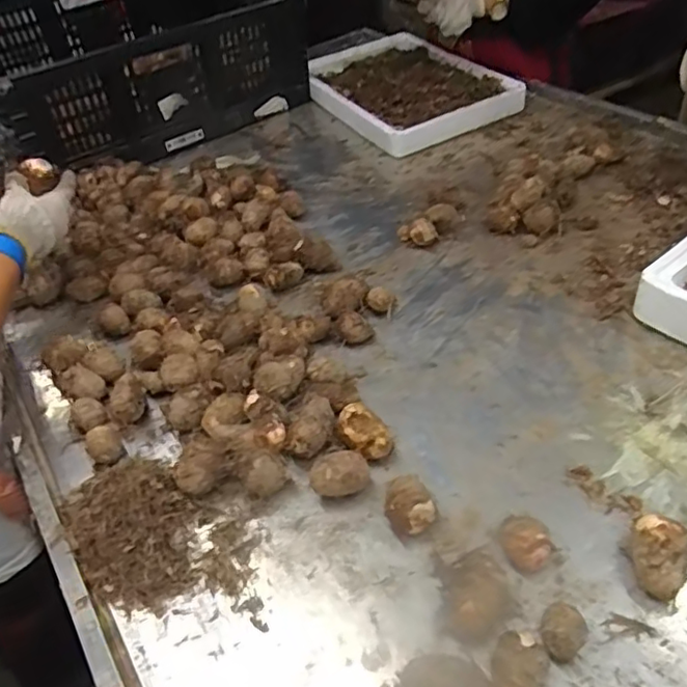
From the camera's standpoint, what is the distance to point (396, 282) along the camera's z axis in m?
0.894

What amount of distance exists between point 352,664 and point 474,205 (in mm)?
750

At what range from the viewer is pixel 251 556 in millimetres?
594

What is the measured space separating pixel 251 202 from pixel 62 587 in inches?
24.69

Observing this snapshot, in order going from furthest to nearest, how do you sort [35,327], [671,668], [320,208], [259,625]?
1. [320,208]
2. [35,327]
3. [259,625]
4. [671,668]

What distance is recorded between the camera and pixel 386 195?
3.575ft

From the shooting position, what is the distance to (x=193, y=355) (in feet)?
2.508

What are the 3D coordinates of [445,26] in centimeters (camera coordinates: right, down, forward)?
(19.8, -61.4, 121.5)

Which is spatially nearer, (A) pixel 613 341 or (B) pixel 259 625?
(B) pixel 259 625

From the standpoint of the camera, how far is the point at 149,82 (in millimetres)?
1230

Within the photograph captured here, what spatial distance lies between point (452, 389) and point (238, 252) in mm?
398

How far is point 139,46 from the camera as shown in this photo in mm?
1197

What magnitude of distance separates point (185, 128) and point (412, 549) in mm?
1060

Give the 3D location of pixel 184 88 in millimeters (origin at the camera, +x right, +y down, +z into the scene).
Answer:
(-323, -516, 1270)

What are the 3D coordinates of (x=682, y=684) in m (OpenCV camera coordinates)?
(0.258, 0.259, 0.477)

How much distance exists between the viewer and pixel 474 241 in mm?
946

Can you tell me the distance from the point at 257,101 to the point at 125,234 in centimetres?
56.3

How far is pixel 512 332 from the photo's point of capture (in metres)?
0.787

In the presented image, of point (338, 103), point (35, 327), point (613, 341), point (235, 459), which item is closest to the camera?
point (235, 459)

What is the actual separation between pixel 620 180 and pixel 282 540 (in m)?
0.802

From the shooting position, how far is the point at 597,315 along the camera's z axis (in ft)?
2.608

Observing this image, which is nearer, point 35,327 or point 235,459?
point 235,459

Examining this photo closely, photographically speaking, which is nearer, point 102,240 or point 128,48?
point 102,240
